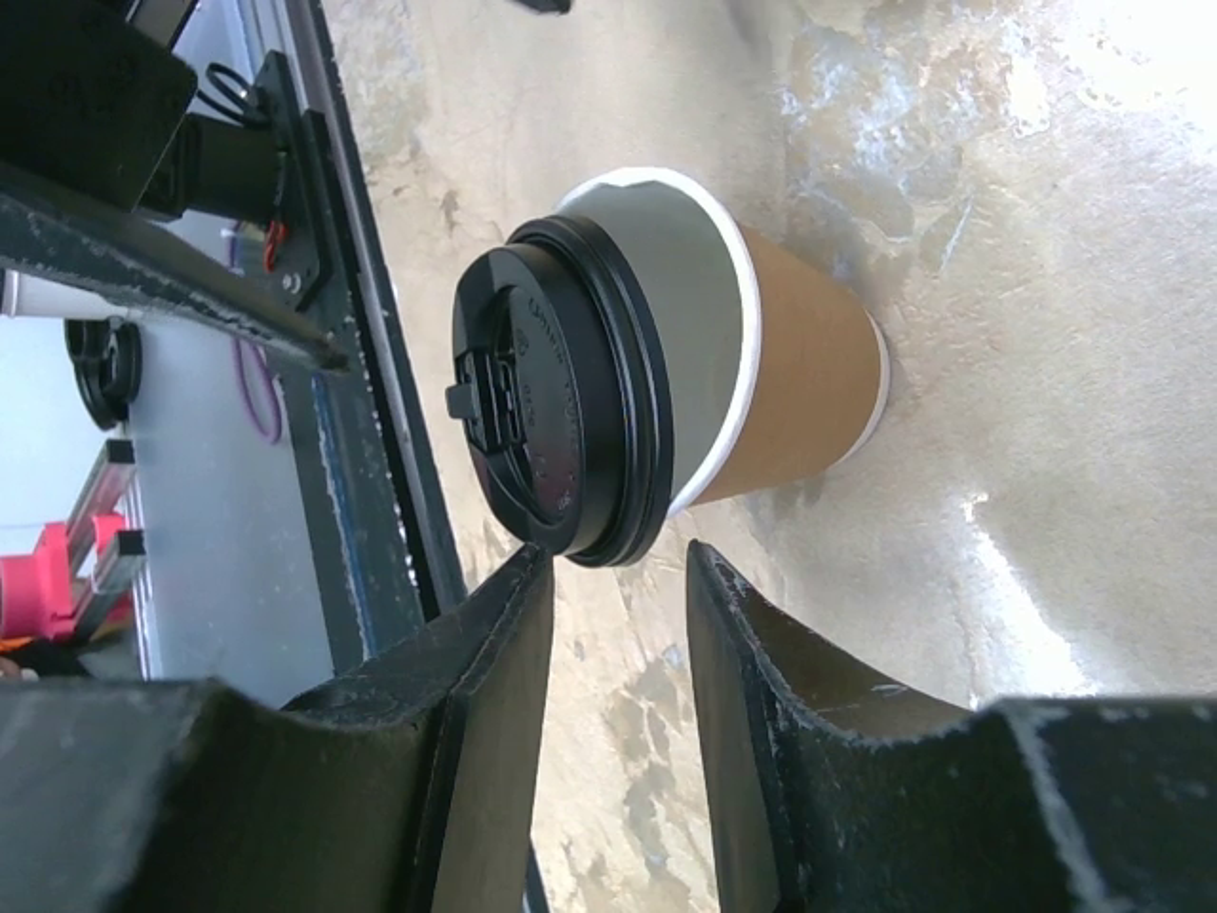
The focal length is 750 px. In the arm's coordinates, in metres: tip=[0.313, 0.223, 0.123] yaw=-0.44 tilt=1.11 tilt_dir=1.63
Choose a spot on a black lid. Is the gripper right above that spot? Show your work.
Black lid: pixel (560, 398)
Going straight down, the gripper lands at: (871, 533)
Error right in the image: about -0.022 m
Error up in the image: about 0.034 m
Image right, in the arm's axes = (cos(yaw), sin(yaw)) = (cos(-0.44), sin(-0.44)) = (0.905, -0.426)
Image up, in the arm's axes = (-sin(yaw), cos(yaw)) = (0.426, 0.905)
Move = error right * image right + error up * image up = -0.022 * (0.905, -0.426) + 0.034 * (0.426, 0.905) = (-0.005, 0.040) m
New position = tip + move = (0.313, 0.223) + (-0.005, 0.040) = (0.308, 0.263) m
Distance to move = sqrt((-0.005)^2 + 0.040^2) = 0.040 m
Lined up (within 0.02 m)? 0.040 >= 0.02, so no
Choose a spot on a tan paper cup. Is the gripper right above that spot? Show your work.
Tan paper cup: pixel (774, 356)
Going straight down, the gripper lands at: (871, 533)
Error right in the image: about 0.016 m (measured in the arm's xy plane; from this camera angle, the point appears left of the landing spot)
Error up in the image: about 0.043 m
Image right, in the arm's axes = (cos(yaw), sin(yaw)) = (cos(-0.44), sin(-0.44)) = (0.905, -0.426)
Image up, in the arm's axes = (-sin(yaw), cos(yaw)) = (0.426, 0.905)
Move = error right * image right + error up * image up = 0.016 * (0.905, -0.426) + 0.043 * (0.426, 0.905) = (0.033, 0.032) m
New position = tip + move = (0.313, 0.223) + (0.033, 0.032) = (0.346, 0.255) m
Distance to move = sqrt(0.033^2 + 0.032^2) = 0.046 m
Lined up (within 0.02 m)? 0.046 >= 0.02, so no
